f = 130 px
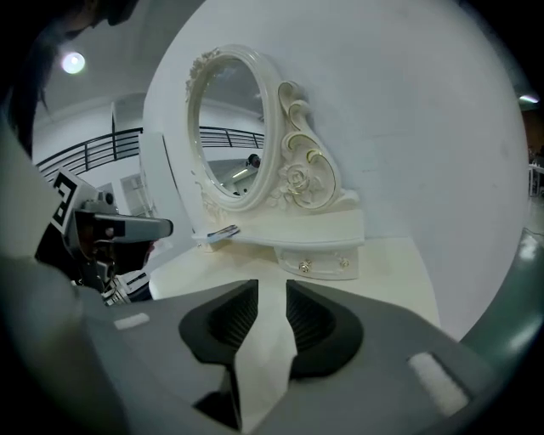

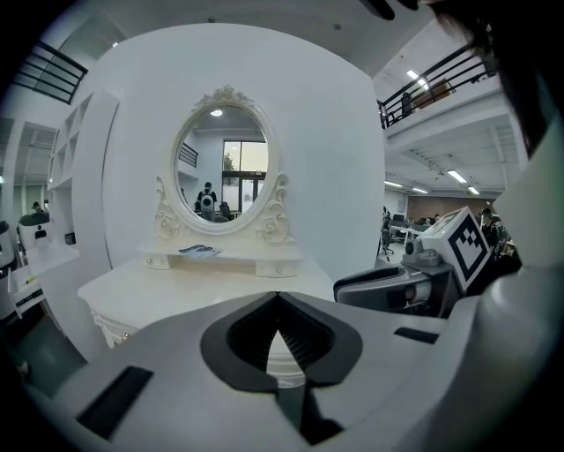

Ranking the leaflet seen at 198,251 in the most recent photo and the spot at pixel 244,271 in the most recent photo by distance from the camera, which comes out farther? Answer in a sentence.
That would be the spot at pixel 244,271 in the most recent photo.
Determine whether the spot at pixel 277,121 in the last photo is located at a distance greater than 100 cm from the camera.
No
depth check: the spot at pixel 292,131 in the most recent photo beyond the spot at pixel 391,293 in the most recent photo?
Yes
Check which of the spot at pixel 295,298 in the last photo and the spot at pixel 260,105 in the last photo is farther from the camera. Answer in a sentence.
The spot at pixel 260,105 in the last photo is the farther one.
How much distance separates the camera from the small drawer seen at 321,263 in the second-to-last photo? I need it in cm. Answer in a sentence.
Its depth is about 21.0 cm.
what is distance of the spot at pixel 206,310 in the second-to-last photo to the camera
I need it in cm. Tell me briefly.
5.2 cm, roughly.
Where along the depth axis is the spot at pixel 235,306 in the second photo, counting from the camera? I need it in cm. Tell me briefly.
Roughly 7.3 cm.
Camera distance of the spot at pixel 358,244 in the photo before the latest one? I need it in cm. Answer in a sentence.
I'd estimate 15.9 cm.
